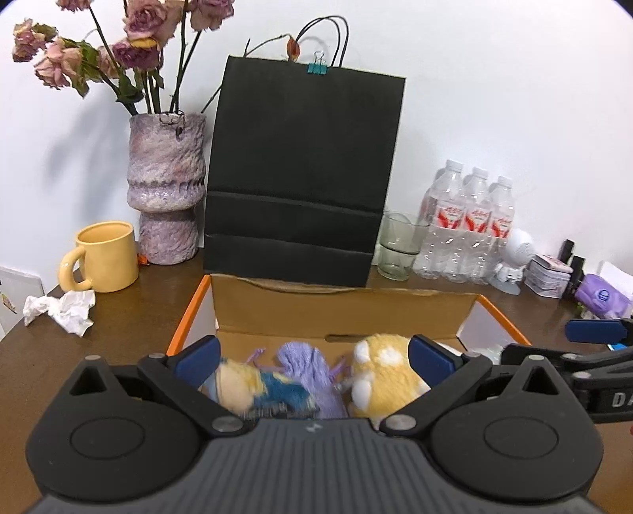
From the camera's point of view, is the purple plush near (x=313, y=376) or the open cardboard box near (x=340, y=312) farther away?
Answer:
the open cardboard box
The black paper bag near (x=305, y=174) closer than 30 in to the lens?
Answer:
yes
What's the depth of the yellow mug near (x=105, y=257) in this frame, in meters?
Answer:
about 0.324 m
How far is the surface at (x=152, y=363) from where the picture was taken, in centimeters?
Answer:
about 8.5 cm
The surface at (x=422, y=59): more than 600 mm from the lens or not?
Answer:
no
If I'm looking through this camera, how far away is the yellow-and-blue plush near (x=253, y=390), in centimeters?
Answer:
about 16.9 cm
